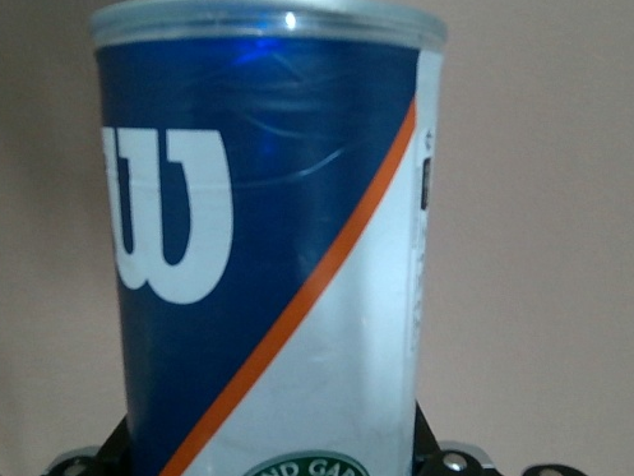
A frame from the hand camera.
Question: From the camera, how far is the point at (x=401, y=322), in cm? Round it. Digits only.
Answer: 11

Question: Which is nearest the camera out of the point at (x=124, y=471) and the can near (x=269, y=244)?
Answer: can near (x=269, y=244)

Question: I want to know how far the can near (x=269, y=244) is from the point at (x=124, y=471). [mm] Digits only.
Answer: 73

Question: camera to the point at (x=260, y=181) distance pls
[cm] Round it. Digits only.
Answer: 9

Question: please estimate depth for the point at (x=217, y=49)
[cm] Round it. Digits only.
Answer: 8

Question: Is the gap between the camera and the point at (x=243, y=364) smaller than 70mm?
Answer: No.

